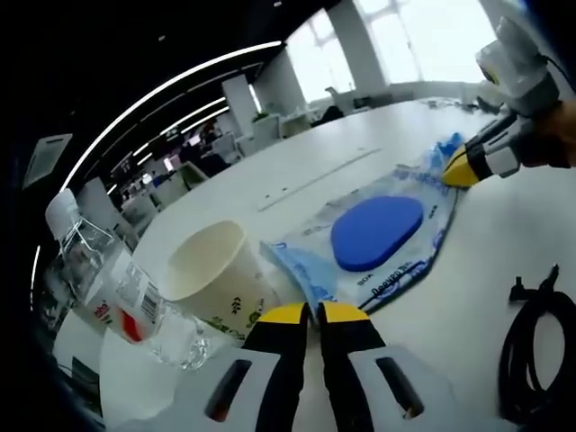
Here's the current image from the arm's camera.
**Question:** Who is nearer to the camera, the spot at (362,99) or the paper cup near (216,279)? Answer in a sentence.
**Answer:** I'd say the paper cup near (216,279).

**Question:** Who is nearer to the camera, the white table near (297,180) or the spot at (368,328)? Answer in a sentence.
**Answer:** I'd say the spot at (368,328).

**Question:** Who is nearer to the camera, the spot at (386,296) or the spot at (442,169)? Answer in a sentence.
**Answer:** I'd say the spot at (386,296).

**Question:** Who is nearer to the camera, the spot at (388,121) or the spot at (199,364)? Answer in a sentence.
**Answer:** I'd say the spot at (199,364).

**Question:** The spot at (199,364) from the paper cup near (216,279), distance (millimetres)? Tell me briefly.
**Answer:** roughly 117mm

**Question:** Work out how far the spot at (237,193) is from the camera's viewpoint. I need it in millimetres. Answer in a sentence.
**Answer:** The camera is 425mm from the spot at (237,193).

